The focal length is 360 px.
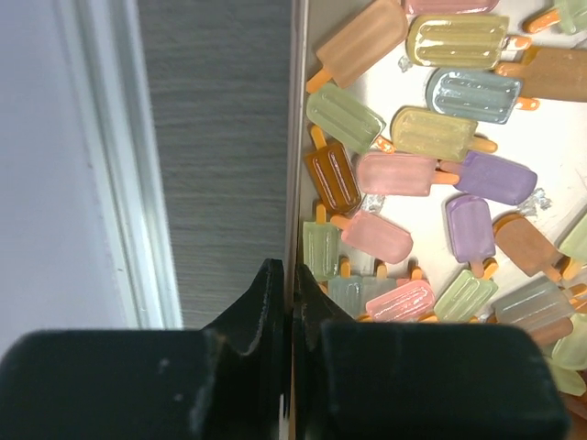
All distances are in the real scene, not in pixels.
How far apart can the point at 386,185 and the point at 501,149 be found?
1.86 inches

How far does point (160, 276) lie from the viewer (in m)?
0.205

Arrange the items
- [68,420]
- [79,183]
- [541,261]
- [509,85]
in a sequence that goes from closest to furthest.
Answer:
[68,420] < [509,85] < [541,261] < [79,183]

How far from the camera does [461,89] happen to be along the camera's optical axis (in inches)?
5.24

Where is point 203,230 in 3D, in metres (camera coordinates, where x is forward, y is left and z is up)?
(0.178, 0.045, -0.004)

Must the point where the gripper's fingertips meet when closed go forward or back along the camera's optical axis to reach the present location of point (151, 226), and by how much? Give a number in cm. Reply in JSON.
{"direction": "forward", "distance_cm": 4.2}

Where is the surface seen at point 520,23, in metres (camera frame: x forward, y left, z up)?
(0.125, -0.080, 0.070)

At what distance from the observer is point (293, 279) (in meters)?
0.115

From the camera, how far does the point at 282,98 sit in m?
0.149

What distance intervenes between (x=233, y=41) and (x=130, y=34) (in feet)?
0.152

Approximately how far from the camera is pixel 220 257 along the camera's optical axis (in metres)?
0.183

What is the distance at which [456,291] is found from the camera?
16.9cm

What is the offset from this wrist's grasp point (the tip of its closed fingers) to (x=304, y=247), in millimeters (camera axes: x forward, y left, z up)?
(12, -8, 7)

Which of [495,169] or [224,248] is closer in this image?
[495,169]

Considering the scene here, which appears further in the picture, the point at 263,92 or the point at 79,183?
the point at 79,183

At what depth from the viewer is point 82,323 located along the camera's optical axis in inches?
8.57

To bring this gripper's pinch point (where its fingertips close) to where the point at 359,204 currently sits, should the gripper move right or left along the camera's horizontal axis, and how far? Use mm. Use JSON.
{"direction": "right", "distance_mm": 32}

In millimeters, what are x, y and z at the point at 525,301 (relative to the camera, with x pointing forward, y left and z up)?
(169, -110, -38)

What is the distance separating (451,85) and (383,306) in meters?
0.101

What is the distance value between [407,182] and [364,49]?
5.5 centimetres

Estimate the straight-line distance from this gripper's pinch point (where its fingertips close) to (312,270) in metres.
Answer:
0.020

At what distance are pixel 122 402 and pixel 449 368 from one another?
0.028 meters

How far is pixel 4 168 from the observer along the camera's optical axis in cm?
16.3

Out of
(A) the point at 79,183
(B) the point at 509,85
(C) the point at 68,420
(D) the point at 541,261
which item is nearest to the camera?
(C) the point at 68,420

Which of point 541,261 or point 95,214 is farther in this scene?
point 95,214

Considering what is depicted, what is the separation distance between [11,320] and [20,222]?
4.7 centimetres

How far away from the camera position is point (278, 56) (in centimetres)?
14.4
